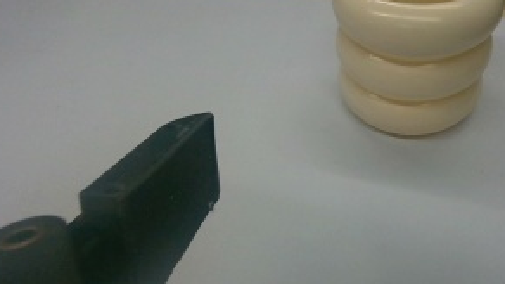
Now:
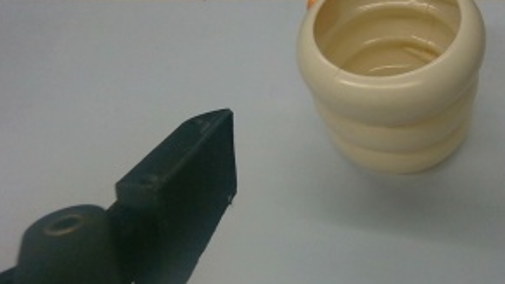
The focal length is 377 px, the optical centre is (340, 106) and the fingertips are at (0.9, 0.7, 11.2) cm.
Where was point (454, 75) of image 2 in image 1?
[473, 21]
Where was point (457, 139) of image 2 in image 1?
[465, 106]
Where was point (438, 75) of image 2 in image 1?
[458, 16]
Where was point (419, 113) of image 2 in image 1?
[440, 48]
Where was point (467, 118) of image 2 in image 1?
[477, 87]
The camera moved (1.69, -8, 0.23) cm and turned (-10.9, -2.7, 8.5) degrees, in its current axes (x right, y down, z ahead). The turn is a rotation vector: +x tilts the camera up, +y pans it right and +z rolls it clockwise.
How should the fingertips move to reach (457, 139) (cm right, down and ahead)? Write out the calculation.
Match in image 1: (465, 106)
Lens distortion: small
Corrected for the turn = (465, 106) rotated by (10.9, 2.7, -8.5) degrees = (481, 12)
Parallax in y = 12 − 139 = -127 px
Pixels from centre = 12 − 106 = -94 px
Depth = (focal length × move down − pixels from centre × move ahead) ÷ parallax = (377 × (-8) − (-94) × 0.23) ÷ (-127) = (-3016 − (-21.62)) ÷ (-127) = -2994.38 ÷ (-127) = 23.6 cm
Right of the camera = (x − centre x) × depth ÷ focal length = (457 − 340) × 23.6 ÷ 377 = 7.3 cm
Down from the camera = (y − centre y) × depth ÷ focal length = (139 − 106) × 23.6 ÷ 377 = 2.1 cm
Offset = (right, down, depth) − fingertips = (7.3, 2.1, 23.6) − (0.9, 0.7, 11.2) = (6.4, 1.4, 12.4) cm
Would the fingertips close on that exact spot? no
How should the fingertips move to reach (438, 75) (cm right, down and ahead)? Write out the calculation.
Match in image 1: (458, 16)
Lens distortion: small
Corrected for the turn = (458, 16) rotated by (10.9, 2.7, -8.5) degrees = (466, -86)
Parallax in y = -86 − 75 = -161 px
Pixels from centre = -86 − 106 = -192 px
Depth = (focal length × move down − pixels from centre × move ahead) ÷ parallax = (377 × (-8) − (-192) × 0.23) ÷ (-161) = (-3016 − (-44.16)) ÷ (-161) = -2971.84 ÷ (-161) = 18.5 cm
Right of the camera = (x − centre x) × depth ÷ focal length = (438 − 340) × 18.5 ÷ 377 = 4.8 cm
Down from the camera = (y − centre y) × depth ÷ focal length = (75 − 106) × 18.5 ÷ 377 = -1.5 cm
Offset = (right, down, depth) − fingertips = (4.8, -1.5, 18.5) − (0.9, 0.7, 11.2) = (3.9, -2.2, 7.3) cm
Would the fingertips close on that exact spot? no
